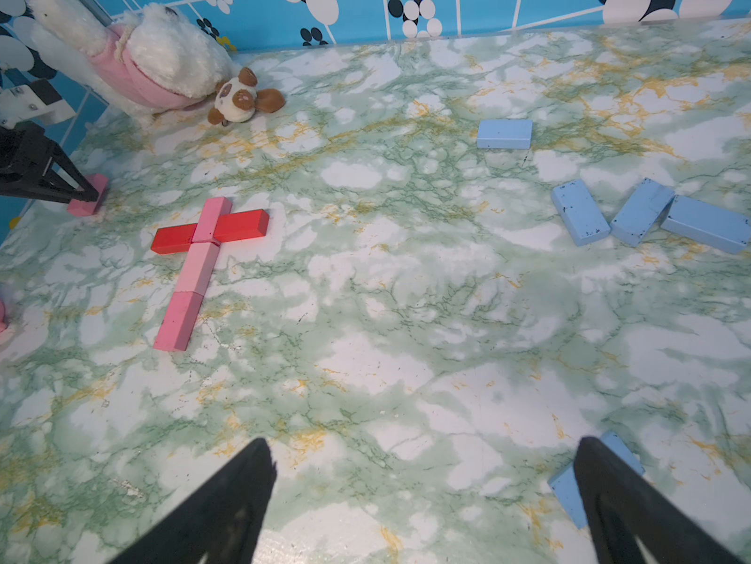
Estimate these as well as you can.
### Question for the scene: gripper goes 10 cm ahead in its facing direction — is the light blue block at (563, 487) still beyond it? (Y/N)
N

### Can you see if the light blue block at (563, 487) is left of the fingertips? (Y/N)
N

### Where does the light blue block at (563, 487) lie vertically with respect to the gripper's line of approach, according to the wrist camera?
14.1 cm down

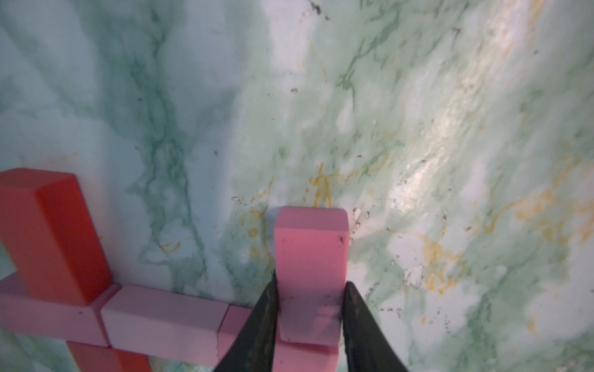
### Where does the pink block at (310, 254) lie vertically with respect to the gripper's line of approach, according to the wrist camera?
2.6 cm up

